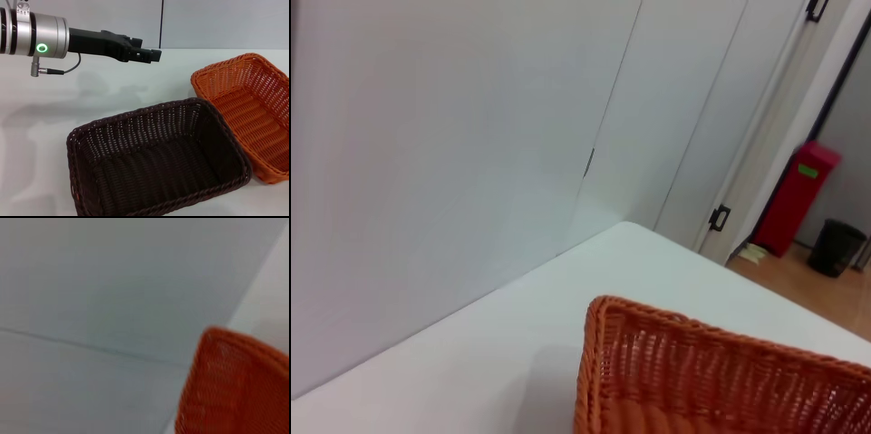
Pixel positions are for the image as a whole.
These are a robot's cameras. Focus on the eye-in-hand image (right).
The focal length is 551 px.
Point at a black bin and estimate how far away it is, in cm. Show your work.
Position in the image: (837, 246)
Opposite edges: (825, 275), (848, 225)
Span in the image = √((848 − 825)² + (275 − 225)²) = 55 px
Physical span ≈ 33.1 cm
Depth = focal length × physical span ÷ span in the image = 551 × 33.1 ÷ 55 = 331.6 cm
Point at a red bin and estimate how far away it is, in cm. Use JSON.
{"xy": [798, 195], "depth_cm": 325.4}
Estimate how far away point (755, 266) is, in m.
3.146
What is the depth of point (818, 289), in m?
3.103
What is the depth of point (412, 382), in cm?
46.6
